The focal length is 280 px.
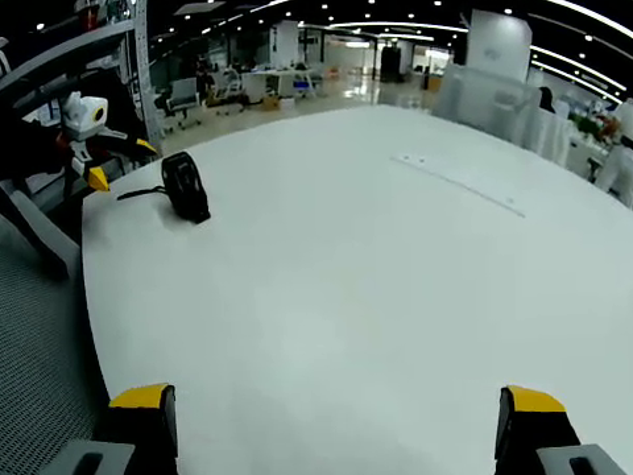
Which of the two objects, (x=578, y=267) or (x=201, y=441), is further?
(x=578, y=267)

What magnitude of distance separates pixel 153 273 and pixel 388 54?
21.099 feet

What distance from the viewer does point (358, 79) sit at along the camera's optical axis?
16.830 ft

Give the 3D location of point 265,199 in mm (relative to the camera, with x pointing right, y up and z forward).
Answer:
(-75, 55, 403)

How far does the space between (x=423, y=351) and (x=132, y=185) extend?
0.610 metres

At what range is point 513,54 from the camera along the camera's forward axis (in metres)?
3.032

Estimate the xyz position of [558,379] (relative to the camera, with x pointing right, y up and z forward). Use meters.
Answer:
(0.228, -0.133, 0.164)

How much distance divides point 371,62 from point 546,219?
6290 millimetres

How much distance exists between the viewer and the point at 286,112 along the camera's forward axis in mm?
3813

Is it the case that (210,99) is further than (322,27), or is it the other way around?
(322,27)

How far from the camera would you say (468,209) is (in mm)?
393

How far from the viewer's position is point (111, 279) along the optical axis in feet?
0.904

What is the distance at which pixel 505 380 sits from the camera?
17.6 cm

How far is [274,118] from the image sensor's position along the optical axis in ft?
11.869

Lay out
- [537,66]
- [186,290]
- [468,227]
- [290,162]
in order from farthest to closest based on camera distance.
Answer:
1. [537,66]
2. [290,162]
3. [468,227]
4. [186,290]

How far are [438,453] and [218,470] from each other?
0.155 m

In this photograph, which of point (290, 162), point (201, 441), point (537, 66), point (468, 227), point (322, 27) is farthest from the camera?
point (322, 27)

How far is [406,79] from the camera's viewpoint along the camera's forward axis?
16.840 ft

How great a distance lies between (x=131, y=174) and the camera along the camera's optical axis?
0.552 m

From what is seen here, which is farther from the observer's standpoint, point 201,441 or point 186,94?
point 186,94

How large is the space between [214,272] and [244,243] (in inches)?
2.15

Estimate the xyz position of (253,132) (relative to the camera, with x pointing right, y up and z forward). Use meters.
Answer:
(-0.166, 0.273, 0.679)

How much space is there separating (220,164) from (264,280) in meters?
0.333
